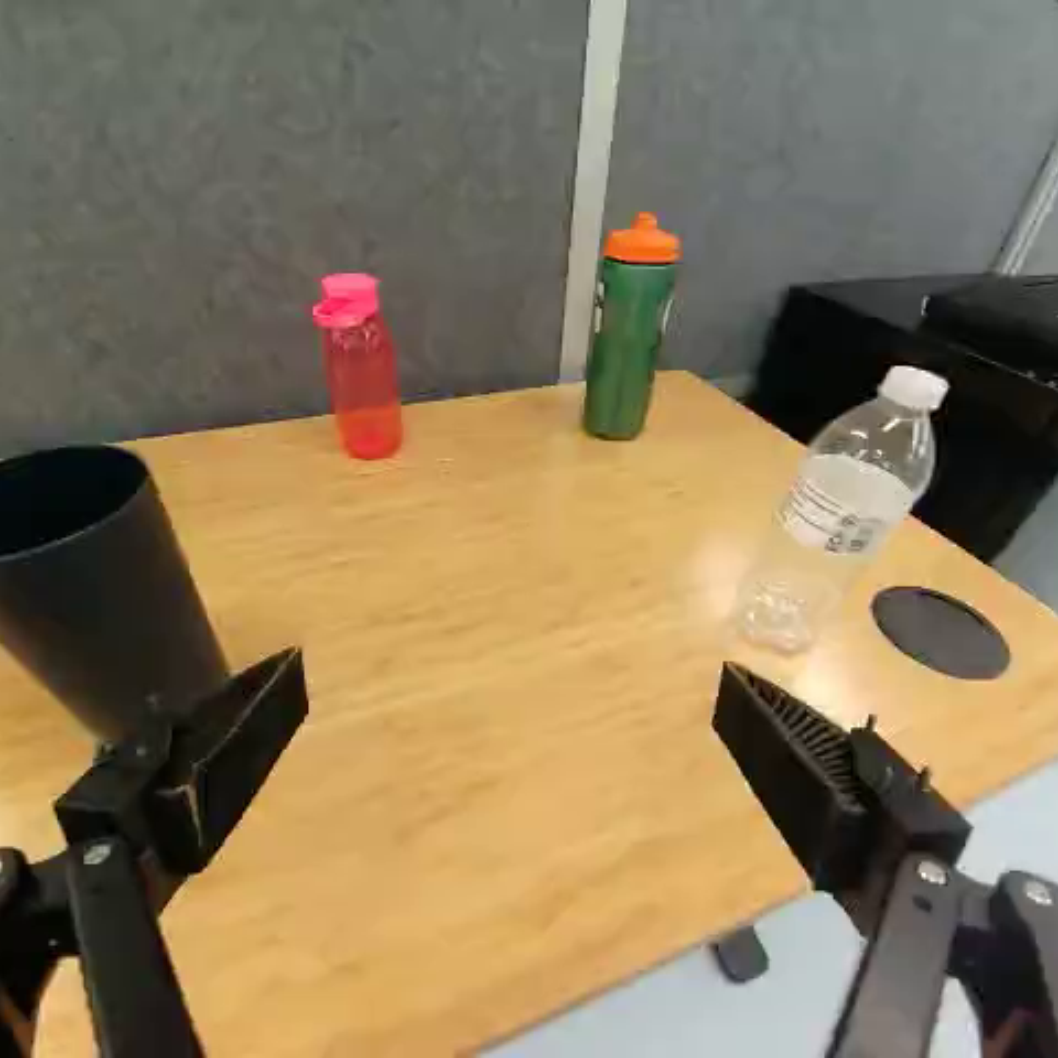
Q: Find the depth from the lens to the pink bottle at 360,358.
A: Approximately 0.480 m
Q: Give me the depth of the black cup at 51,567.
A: Approximately 0.190 m
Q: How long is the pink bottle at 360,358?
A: Approximately 0.170 m
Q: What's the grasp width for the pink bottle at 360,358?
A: Approximately 0.063 m
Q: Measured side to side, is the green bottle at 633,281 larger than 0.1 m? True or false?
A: False
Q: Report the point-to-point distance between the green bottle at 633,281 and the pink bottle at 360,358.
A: Approximately 0.268 m
